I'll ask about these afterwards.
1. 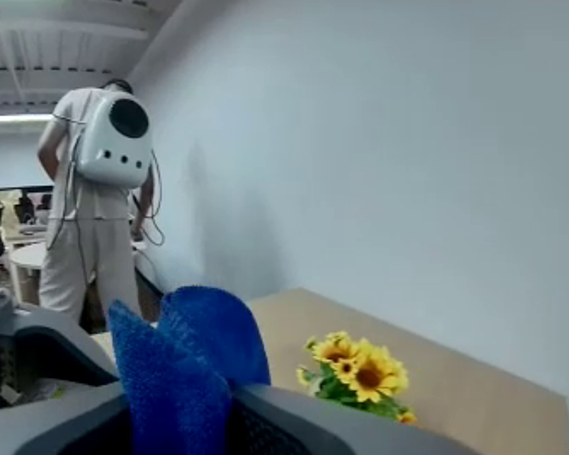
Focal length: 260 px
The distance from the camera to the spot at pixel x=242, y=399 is 3 in.
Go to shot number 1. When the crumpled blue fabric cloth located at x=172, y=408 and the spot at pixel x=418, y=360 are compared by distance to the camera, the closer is the crumpled blue fabric cloth located at x=172, y=408.
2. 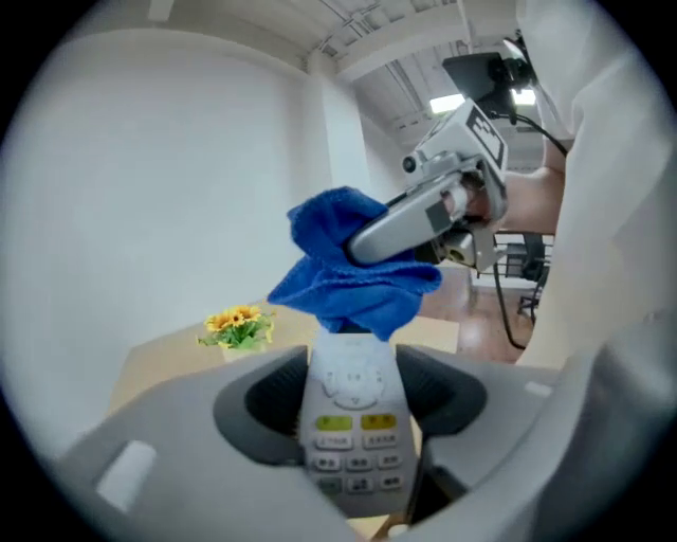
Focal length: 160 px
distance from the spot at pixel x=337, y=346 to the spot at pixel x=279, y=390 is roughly 2 in
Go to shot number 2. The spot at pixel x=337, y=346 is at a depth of 4 in.
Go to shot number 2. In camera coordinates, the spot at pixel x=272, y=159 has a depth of 31 in.
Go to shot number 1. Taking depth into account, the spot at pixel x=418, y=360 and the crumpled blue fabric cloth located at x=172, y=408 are 28 in apart.
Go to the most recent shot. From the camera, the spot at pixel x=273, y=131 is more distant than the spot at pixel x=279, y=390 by 27 in.
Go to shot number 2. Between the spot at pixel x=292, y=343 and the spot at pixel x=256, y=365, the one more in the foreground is the spot at pixel x=256, y=365.
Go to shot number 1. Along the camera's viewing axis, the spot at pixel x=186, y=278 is 68 in out.
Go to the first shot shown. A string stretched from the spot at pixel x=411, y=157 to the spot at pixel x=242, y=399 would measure 32 in.
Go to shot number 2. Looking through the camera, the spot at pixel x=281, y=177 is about 34 in away.
